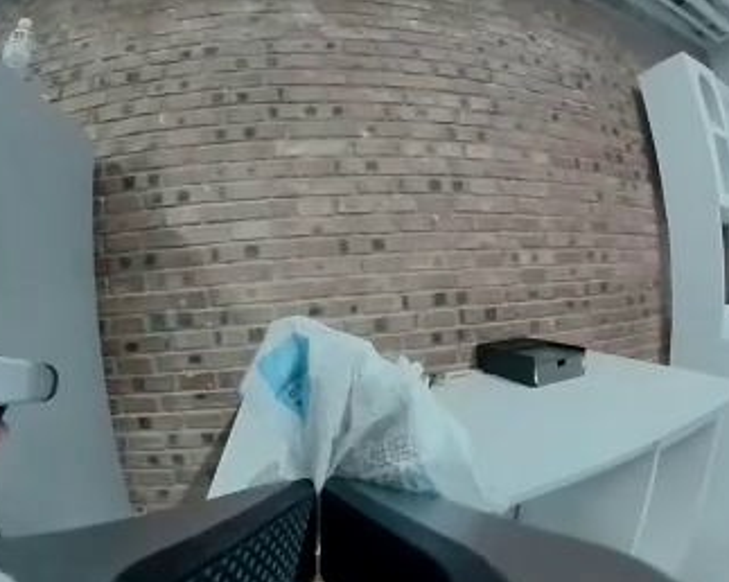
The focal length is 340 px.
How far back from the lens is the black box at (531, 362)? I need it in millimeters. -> It's roughly 838 mm from the lens.
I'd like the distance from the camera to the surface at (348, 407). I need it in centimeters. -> Depth: 10.1 cm.
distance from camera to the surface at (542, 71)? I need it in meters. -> The camera is 1.165 m from the surface at (542, 71).
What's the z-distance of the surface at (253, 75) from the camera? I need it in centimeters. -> Around 91.9 cm.
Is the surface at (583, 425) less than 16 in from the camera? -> Nope.
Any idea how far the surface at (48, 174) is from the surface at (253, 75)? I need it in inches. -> Close to 25.6 in.
